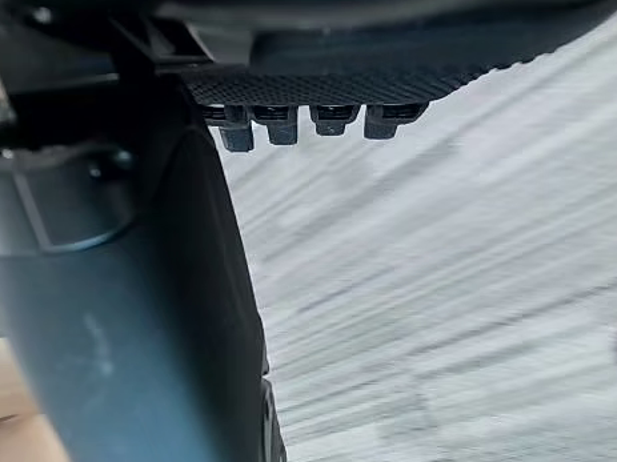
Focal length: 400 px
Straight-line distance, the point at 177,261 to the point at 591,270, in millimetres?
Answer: 613 mm
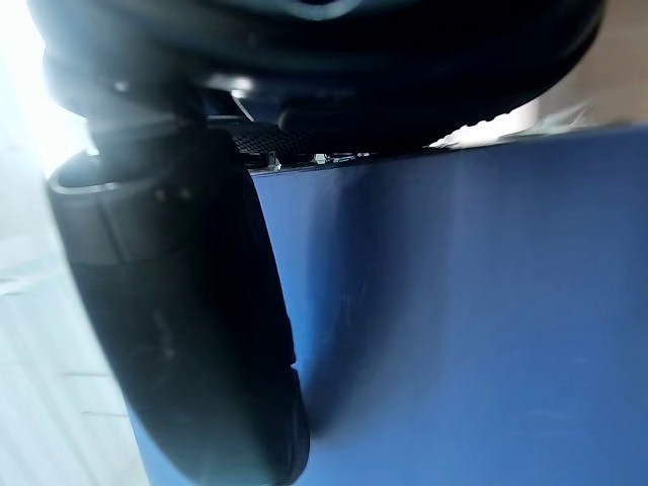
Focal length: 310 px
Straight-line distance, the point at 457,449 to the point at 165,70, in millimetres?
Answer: 139 mm
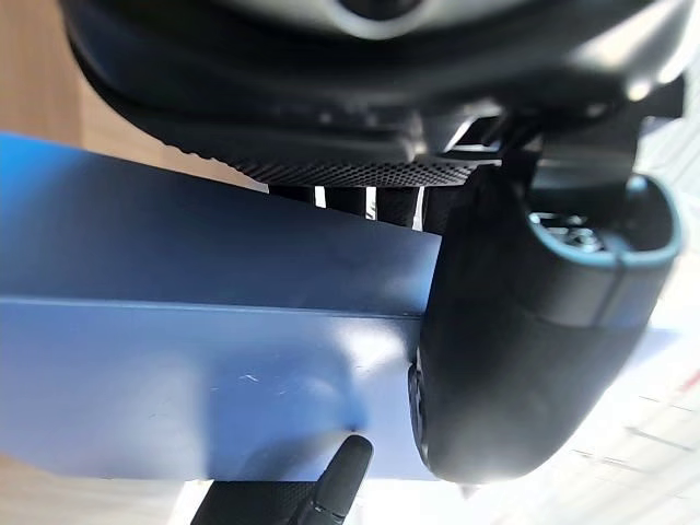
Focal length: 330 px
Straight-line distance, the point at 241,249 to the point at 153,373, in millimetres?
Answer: 42 mm
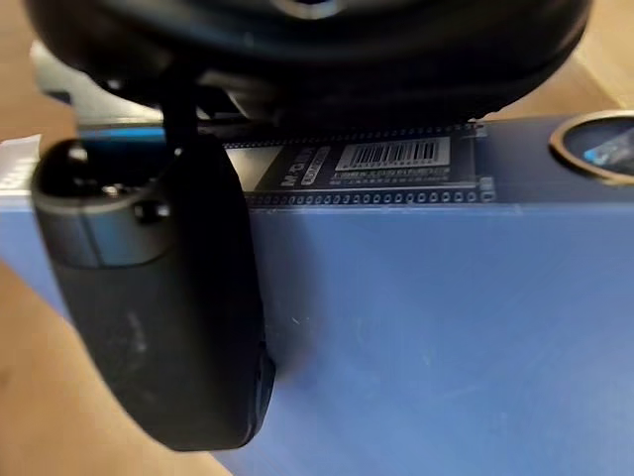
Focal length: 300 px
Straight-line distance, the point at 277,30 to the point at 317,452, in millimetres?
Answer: 183 mm
